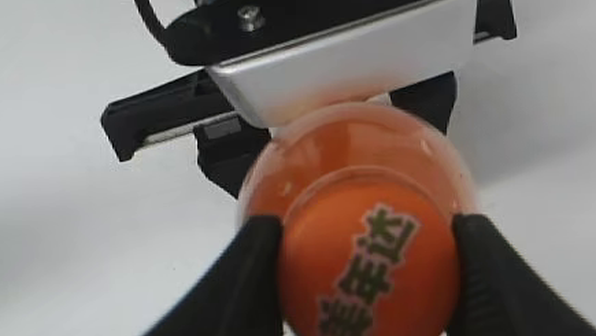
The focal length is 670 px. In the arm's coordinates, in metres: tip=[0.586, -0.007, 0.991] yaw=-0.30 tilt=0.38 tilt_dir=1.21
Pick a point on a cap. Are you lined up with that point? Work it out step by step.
Cap: at (370, 287)
Going straight down, the gripper lands at: (369, 266)
Gap right in the picture ≈ 0.000 m
Gap up in the picture ≈ 0.001 m
Picture right, in the arm's axes = (cos(yaw), sin(yaw)) = (cos(-0.30), sin(-0.30)) = (0.955, -0.296)
Picture up, in the arm's axes = (-sin(yaw), cos(yaw)) = (0.296, 0.955)
Move = gap right * picture right + gap up * picture up = 0.000 * (0.955, -0.296) + 0.001 * (0.296, 0.955) = (0.000, 0.001) m
New position = tip + move = (0.586, -0.007) + (0.000, 0.001) = (0.586, -0.006) m
Distance to move = sqrt(0.000^2 + 0.001^2) = 0.001 m
Lined up (within 0.02 m)? 0.001 < 0.02, so yes
